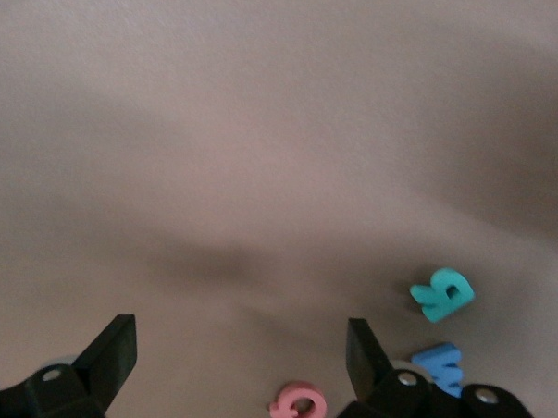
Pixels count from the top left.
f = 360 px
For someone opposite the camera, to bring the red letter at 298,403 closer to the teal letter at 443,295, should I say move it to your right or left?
Left

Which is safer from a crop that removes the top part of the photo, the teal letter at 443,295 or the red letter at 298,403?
The red letter

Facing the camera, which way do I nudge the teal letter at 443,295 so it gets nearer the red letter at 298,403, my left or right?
Right

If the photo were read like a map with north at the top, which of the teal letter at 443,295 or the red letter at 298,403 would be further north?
The teal letter

